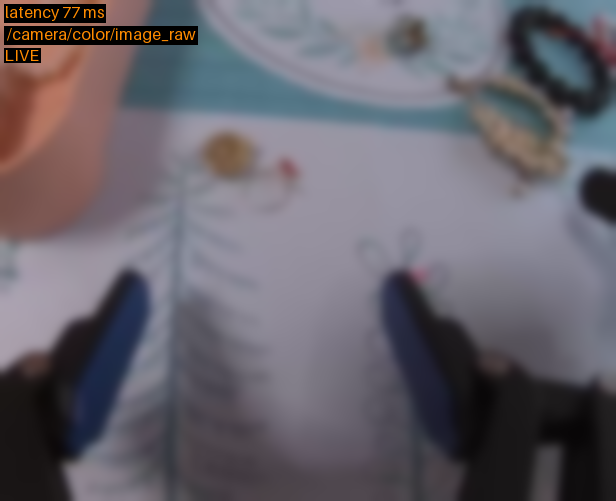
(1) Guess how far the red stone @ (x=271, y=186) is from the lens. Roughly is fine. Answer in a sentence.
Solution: The depth is 17cm.
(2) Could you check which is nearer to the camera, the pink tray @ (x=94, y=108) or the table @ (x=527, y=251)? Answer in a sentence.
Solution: The pink tray sits closer.
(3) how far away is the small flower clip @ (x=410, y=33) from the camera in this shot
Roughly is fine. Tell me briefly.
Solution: Roughly 20cm.
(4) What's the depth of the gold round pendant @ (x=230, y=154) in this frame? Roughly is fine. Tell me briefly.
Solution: About 17cm.
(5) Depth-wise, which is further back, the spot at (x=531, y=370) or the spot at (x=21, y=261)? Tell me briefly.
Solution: Probably the spot at (x=531, y=370).
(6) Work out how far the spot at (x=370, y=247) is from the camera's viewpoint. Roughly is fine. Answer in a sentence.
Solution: The spot at (x=370, y=247) sits about 17cm away.
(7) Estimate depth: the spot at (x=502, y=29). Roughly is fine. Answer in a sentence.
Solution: The camera is 24cm from the spot at (x=502, y=29).
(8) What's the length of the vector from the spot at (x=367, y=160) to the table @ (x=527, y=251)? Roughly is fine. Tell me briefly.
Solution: Straight line: 9cm.
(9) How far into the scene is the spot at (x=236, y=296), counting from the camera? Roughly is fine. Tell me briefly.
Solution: About 15cm.
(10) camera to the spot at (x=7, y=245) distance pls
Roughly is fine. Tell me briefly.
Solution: 14cm.
